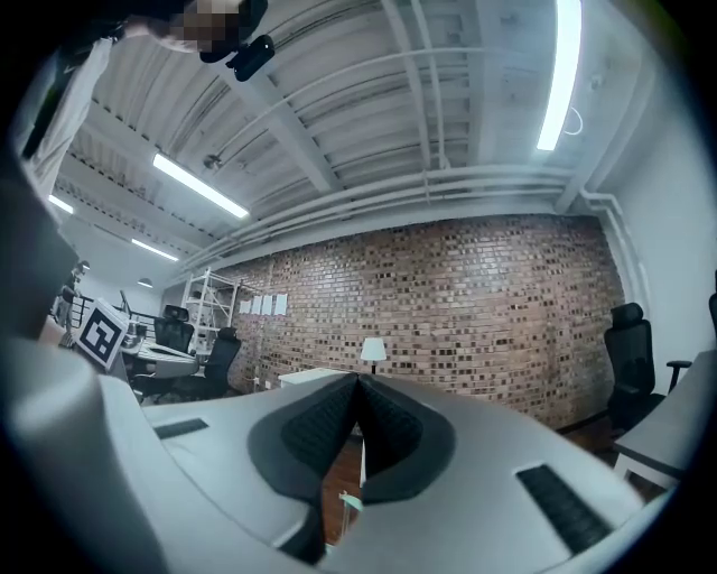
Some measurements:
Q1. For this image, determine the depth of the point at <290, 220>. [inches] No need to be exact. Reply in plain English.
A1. From the viewpoint of this photo, the point at <290, 220> is 77in away.

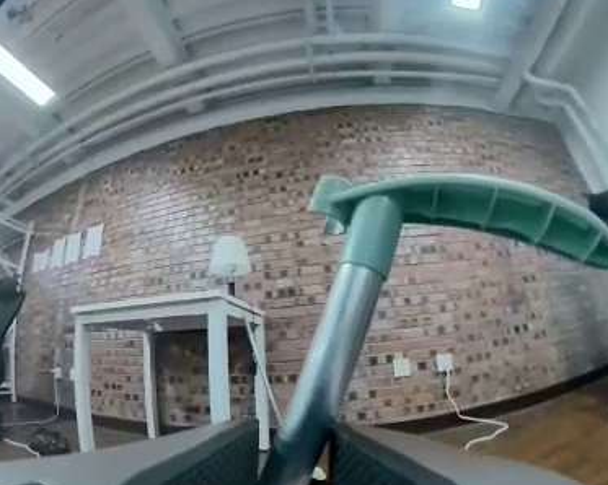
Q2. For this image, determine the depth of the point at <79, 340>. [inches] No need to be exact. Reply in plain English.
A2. From the viewpoint of this photo, the point at <79, 340> is 31in away.

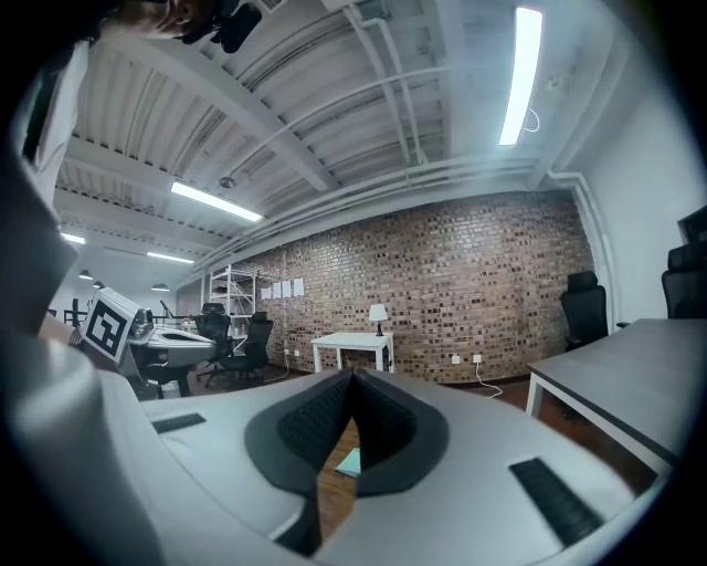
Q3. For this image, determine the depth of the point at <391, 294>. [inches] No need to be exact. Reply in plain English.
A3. From the viewpoint of this photo, the point at <391, 294> is 80in away.

